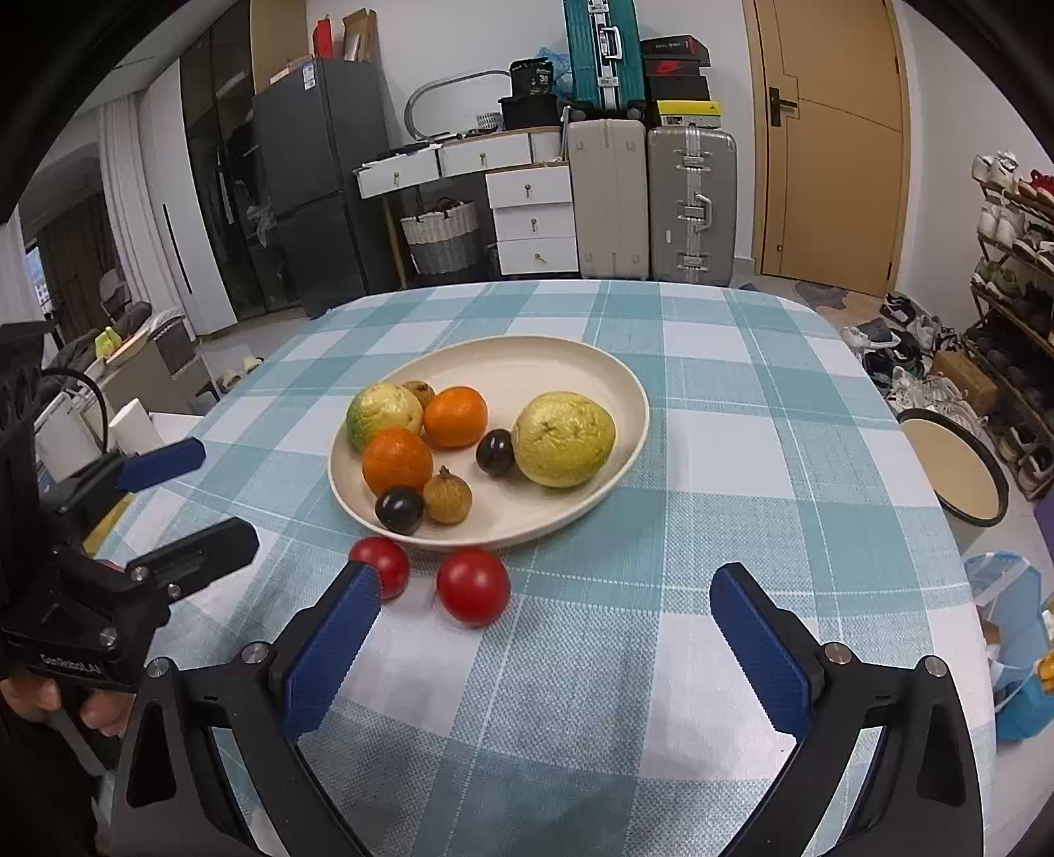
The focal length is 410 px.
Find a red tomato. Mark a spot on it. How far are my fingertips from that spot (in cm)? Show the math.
Where the fingertips would meet: pixel (549, 567), depth ~ 12.9 cm
Red tomato: pixel (473, 587), depth ~ 15.1 cm
Ahead = object depth - fingertip depth = 15.1 - 12.9 = 2.2 cm
Right of the fingertips ~ -2.9 cm
Down from the fingertips ~ 1.5 cm
Straight-line distance = sqrt(ahead**2 + right**2 + down**2) = sqrt(2.2**2 + (-2.9)**2 + 1.5**2) = 3.9 cm
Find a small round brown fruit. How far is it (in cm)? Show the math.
Position in the image: (448, 495)
Opposite edges: (426, 484), (468, 514)
Span in the image = sqrt((468 - 426)**2 + (514 - 484)**2) = 52 px
Actual span ~ 2.5 cm
Depth = focal length * actual span / span in the image = 410 * 2.5 / 52 = 19.7 cm
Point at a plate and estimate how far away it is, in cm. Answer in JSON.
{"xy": [514, 510], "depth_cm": 20.8}
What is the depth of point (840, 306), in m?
1.68
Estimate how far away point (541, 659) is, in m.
0.15
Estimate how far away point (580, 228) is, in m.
1.56
